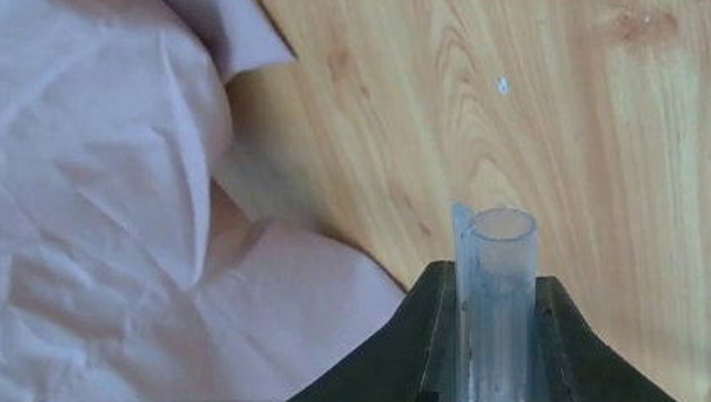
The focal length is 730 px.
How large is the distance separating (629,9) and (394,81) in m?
0.14

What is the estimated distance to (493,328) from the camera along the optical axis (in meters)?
0.12

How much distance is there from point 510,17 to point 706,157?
0.335 feet

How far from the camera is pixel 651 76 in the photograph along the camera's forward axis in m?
0.28

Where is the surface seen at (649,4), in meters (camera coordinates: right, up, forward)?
(0.109, 0.074, 0.257)

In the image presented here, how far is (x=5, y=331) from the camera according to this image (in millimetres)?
383

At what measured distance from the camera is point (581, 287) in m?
0.38

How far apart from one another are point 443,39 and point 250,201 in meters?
0.27

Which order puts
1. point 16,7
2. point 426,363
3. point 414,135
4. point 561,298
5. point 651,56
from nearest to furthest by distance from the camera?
1. point 426,363
2. point 561,298
3. point 651,56
4. point 16,7
5. point 414,135

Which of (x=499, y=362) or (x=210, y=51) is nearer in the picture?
(x=499, y=362)

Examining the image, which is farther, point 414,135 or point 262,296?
point 262,296

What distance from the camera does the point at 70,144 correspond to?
399 millimetres

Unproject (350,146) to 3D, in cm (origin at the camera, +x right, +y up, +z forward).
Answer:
(-0.2, 3.3, 44.5)

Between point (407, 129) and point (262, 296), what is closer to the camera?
point (407, 129)

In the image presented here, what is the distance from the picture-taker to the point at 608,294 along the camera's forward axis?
0.37 meters

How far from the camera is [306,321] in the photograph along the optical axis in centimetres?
47.7

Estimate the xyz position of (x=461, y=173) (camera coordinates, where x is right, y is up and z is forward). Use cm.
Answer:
(5.8, 1.5, 39.1)

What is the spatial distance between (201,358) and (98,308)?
2.76 inches

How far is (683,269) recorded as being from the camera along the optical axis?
326 mm

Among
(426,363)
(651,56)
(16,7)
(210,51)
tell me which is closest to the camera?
(426,363)

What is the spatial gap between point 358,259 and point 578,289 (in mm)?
167

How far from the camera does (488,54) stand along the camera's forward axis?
32.8cm

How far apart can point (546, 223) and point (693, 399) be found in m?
0.13
